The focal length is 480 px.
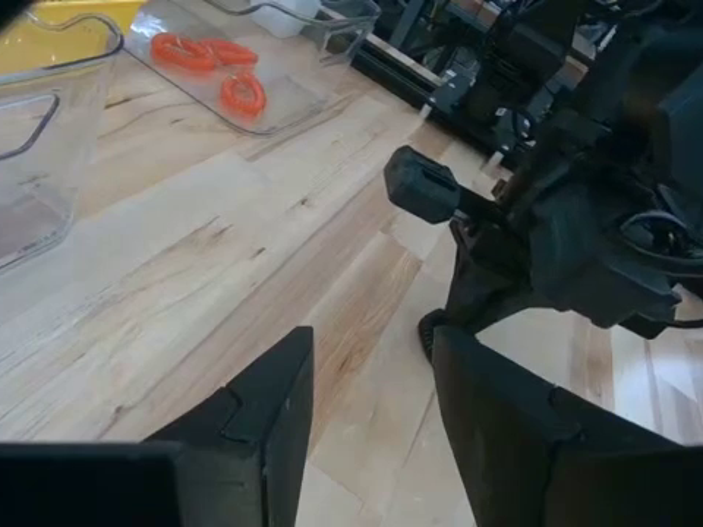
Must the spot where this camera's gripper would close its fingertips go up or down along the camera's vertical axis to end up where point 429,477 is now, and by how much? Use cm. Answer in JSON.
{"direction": "down", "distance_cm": 9.3}

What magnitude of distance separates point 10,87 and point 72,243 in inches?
4.34

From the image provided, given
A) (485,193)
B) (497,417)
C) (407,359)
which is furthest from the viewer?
(485,193)

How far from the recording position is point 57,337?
0.697 feet

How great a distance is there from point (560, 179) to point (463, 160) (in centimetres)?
35.8

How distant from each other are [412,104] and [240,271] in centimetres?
43.4

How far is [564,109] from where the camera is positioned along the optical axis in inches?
9.35

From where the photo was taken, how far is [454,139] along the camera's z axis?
2.025 ft

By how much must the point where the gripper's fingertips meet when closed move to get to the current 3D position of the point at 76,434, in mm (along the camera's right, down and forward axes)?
(-119, 50, 79)

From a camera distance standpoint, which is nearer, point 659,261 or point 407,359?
point 659,261

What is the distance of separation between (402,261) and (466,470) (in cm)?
29.2

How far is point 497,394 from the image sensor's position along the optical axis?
0.245 feet

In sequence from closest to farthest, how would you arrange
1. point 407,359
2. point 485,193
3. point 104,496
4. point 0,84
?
point 104,496
point 0,84
point 407,359
point 485,193

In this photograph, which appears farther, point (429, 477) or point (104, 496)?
point (429, 477)

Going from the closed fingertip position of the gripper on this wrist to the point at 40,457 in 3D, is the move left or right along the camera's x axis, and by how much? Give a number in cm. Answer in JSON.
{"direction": "left", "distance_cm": 2.9}

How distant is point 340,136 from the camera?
482mm

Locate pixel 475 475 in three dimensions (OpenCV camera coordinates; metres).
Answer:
(0.022, 0.037, 0.084)

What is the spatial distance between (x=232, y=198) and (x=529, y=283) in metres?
0.21

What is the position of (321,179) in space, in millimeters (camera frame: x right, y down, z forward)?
(-26, -72, 409)

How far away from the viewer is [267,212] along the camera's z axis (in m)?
0.34

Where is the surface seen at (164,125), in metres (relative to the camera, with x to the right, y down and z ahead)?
(-0.145, -0.108, 0.364)

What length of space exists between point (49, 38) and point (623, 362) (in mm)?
516

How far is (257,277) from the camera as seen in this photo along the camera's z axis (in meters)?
0.29

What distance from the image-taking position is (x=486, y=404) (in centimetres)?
7.8

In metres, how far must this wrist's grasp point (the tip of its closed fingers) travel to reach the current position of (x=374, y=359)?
0.18

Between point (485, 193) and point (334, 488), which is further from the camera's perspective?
point (485, 193)

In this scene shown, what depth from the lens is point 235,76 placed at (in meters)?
0.45
